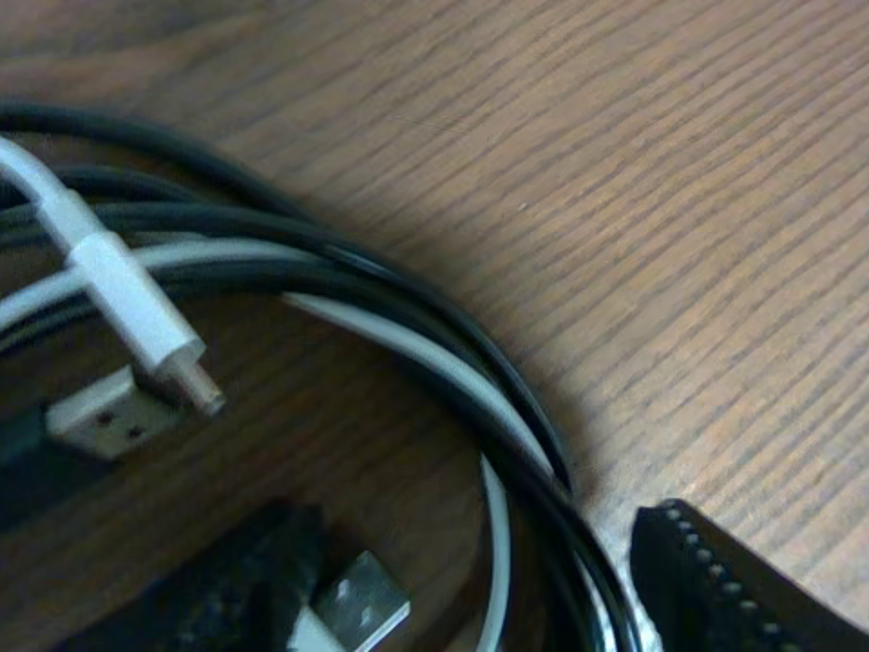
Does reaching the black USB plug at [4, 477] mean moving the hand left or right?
left
